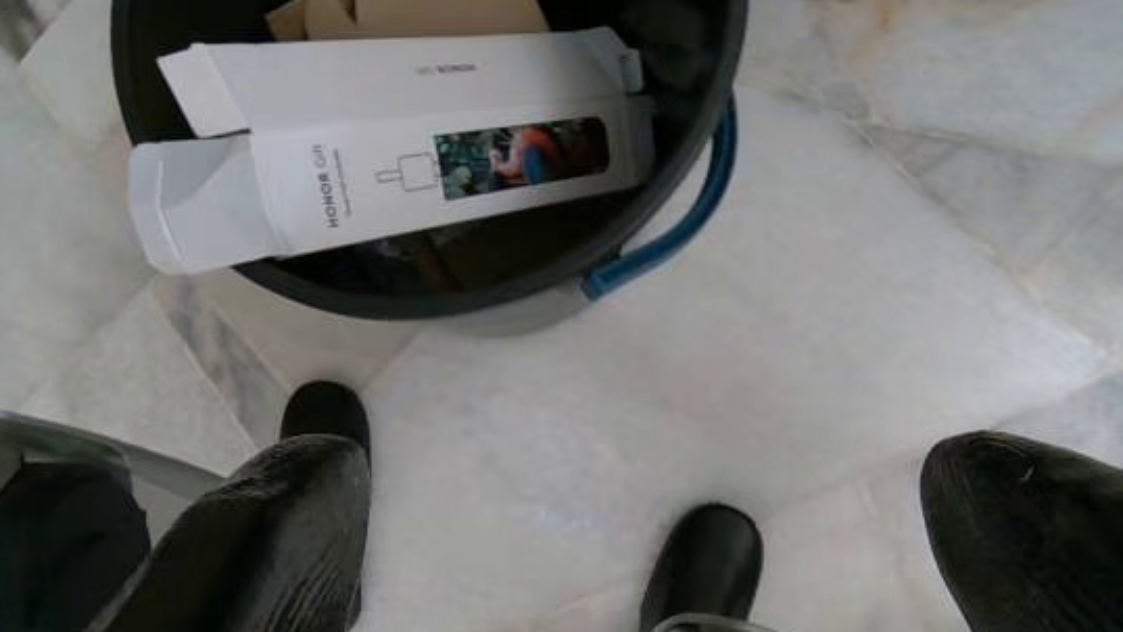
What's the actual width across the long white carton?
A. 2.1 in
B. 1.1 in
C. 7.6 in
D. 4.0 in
D. 4.0 in
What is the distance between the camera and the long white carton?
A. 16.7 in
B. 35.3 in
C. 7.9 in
A. 16.7 in
